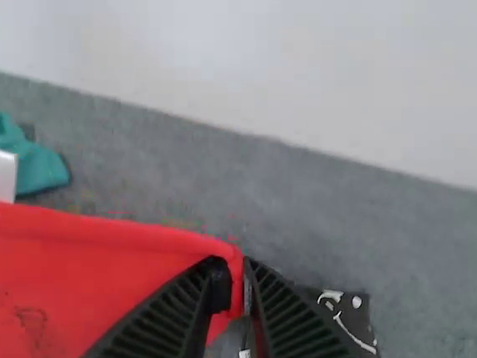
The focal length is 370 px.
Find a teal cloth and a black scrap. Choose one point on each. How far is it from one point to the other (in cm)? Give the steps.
Teal cloth: at (29, 159), depth ≈ 39.6 cm
Black scrap: at (346, 313), depth ≈ 40.1 cm
Gap across the image ≈ 37.2 cm
Depth gap = 40.1 − 39.6 = 0.5 cm
Straight-line distance = √(gap across the image² + depth gap²) = √(37.2² + 0.5²) = 37.2 cm
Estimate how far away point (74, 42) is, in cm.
45.8
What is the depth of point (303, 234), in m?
0.473
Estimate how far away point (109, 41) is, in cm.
45.6
